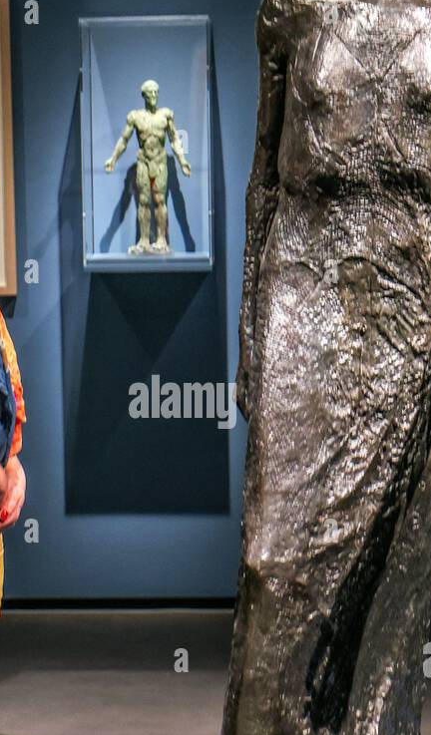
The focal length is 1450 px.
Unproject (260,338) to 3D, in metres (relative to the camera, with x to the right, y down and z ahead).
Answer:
(0.09, -0.06, 2.98)

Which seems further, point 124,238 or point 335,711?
point 124,238

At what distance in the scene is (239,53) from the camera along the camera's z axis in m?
6.03

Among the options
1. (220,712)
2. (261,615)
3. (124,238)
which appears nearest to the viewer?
(261,615)

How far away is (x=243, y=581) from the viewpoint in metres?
2.91

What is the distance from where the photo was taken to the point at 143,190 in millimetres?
5876

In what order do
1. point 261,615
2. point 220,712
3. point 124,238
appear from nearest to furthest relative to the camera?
point 261,615, point 220,712, point 124,238

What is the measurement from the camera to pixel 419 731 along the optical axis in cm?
320

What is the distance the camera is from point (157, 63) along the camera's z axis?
5.98 metres

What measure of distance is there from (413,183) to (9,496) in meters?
1.02

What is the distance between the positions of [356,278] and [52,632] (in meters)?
3.37

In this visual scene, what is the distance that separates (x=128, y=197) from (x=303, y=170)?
306cm

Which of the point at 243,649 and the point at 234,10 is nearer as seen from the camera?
the point at 243,649

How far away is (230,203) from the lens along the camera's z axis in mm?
6074

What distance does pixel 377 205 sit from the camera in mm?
2953

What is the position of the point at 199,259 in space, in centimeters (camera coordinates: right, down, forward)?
(-7, -43, 592)

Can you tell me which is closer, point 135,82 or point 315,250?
point 315,250

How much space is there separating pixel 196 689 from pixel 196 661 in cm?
31

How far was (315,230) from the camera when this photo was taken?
2983mm

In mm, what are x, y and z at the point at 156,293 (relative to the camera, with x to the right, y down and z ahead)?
(-249, -309, 6128)

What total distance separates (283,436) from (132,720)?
7.36ft

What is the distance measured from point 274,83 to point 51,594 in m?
3.60

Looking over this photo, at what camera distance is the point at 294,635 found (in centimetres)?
289
